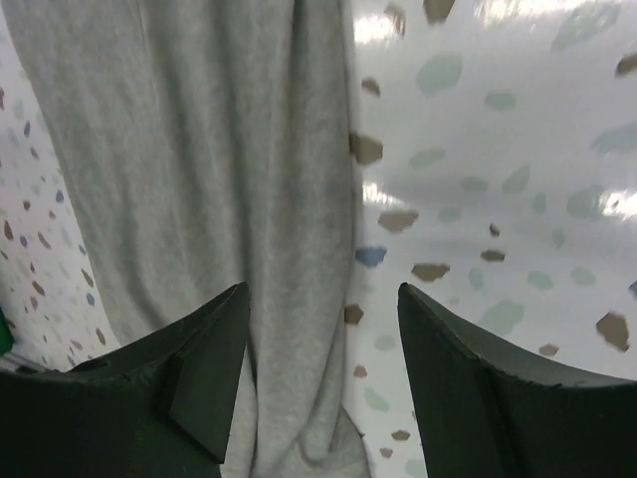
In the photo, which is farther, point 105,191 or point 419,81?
point 105,191

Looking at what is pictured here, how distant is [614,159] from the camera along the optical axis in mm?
145

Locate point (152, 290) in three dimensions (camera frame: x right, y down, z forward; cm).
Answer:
(-13.2, 3.4, 29.6)

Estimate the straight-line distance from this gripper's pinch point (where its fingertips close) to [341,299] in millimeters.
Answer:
66

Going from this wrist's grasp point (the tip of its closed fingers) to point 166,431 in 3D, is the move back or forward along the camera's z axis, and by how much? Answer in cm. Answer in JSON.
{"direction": "back", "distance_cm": 7.7}

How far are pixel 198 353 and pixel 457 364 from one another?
0.188ft

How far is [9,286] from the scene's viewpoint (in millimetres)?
457

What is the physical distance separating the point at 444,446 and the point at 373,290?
12.9 centimetres

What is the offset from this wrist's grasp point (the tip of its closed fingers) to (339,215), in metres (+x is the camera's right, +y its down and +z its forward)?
(0.008, -0.033, 0.045)

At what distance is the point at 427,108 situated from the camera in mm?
169

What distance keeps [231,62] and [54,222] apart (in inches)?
10.68

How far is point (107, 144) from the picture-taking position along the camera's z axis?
260mm

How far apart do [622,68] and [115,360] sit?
0.578 ft

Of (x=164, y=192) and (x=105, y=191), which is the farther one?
(x=105, y=191)

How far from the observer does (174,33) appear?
0.634 feet

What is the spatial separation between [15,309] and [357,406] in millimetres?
457

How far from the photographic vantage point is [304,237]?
20.0 centimetres

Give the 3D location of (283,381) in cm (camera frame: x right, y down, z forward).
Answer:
(-2.7, 8.5, 24.3)

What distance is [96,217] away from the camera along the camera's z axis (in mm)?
309

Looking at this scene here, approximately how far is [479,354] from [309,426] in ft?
0.66

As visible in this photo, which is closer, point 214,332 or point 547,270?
point 214,332

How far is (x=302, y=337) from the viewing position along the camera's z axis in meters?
0.23

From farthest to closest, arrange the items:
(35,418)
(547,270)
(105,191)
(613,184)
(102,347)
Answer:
(102,347), (105,191), (547,270), (613,184), (35,418)

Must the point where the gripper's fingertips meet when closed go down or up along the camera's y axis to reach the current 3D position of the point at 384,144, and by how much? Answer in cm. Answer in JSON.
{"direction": "up", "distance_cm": 6.5}

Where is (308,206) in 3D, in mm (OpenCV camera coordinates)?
(-9, -19, 193)

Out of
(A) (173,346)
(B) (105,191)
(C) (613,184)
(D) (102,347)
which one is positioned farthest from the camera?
(D) (102,347)

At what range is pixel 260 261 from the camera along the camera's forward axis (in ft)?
0.70
